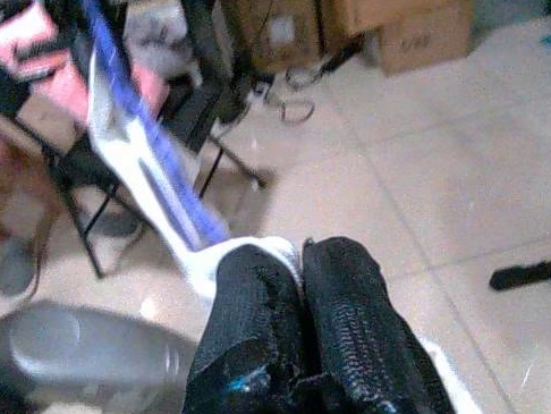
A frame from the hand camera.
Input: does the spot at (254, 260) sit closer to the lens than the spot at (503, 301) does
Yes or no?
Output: yes
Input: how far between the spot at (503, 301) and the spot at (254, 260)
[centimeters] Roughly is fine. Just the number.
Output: 104
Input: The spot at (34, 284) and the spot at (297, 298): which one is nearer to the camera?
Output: spot at (297, 298)
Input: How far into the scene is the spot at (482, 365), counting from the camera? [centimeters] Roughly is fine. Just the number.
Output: 90
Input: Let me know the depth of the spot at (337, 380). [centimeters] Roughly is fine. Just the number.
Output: 6
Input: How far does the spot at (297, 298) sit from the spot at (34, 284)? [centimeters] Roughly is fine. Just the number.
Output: 148
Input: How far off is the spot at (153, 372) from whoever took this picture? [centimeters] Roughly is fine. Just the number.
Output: 41
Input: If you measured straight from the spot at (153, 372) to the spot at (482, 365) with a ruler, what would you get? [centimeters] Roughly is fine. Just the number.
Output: 74
